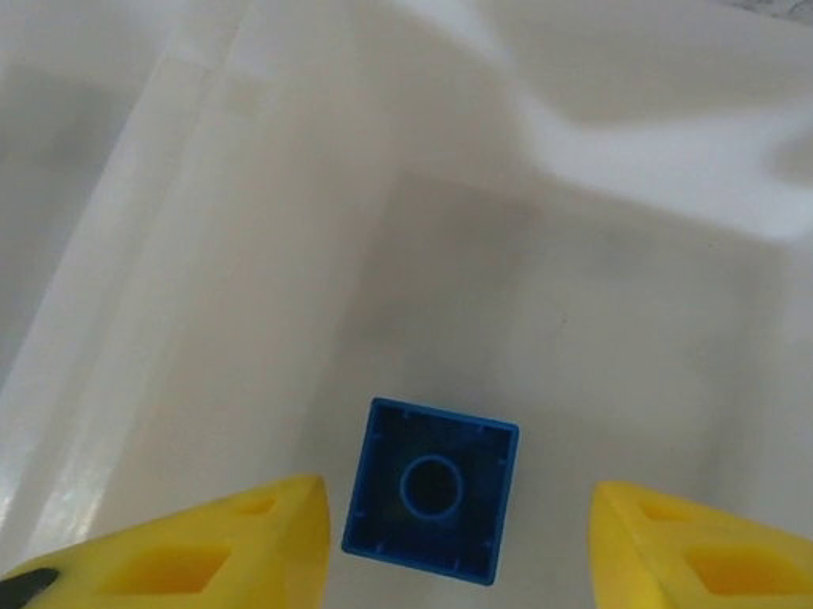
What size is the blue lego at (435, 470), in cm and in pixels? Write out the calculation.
True span ≈ 3.1 cm
Edge pixels: (416, 568), (448, 411)
Span in the image = sqrt((448 - 416)^2 + (568 - 411)^2) = 160 px
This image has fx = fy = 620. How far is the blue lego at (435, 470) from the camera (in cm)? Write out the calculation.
Depth = focal length * true span / span in the image = 620 * 3.1 / 160 = 12.0 cm
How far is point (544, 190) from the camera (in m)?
0.152
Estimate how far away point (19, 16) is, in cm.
14.8
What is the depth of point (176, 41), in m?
0.095
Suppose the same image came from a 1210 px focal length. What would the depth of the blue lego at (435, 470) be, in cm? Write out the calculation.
Depth = focal length * true span / span in the image = 1210 * 3.1 / 160 = 23.4 cm
